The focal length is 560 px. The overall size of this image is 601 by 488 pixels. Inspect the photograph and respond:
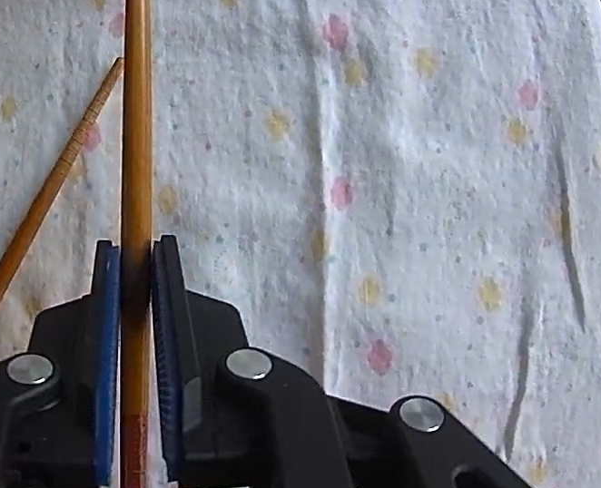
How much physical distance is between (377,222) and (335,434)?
0.326 feet

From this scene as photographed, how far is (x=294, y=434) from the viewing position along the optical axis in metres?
0.071

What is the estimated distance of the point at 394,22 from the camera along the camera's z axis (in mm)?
167

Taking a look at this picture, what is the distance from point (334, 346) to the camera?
0.163 m

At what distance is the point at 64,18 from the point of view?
176 millimetres

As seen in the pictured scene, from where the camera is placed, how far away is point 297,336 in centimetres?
16.4

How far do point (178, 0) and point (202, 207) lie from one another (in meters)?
0.072

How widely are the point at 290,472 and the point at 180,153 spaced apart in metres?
0.125

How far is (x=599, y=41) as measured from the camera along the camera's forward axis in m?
0.162

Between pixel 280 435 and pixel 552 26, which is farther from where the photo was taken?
pixel 552 26

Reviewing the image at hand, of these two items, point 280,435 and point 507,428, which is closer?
point 280,435

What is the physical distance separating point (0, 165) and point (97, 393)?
13.3 cm

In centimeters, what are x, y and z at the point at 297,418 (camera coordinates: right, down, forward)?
(0.1, 2.4, 7.4)

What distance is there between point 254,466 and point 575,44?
161 millimetres

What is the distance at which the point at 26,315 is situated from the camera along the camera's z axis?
170 millimetres

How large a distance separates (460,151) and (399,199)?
0.079 ft

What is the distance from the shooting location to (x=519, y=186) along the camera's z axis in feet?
0.535

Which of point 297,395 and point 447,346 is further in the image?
point 447,346

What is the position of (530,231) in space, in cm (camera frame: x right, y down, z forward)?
(7.1, 0.0, 16.2)

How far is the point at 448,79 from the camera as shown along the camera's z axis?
0.166 metres

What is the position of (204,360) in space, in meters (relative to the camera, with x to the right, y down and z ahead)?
(-0.014, 0.018, 0.085)
